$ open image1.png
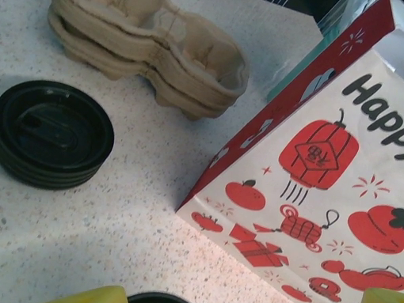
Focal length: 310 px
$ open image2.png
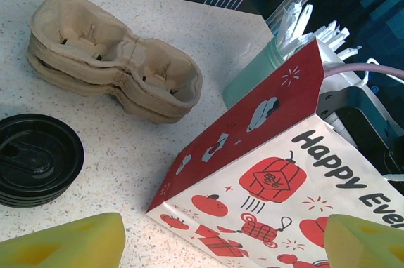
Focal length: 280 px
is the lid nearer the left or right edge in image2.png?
left
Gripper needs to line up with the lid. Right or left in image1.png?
left
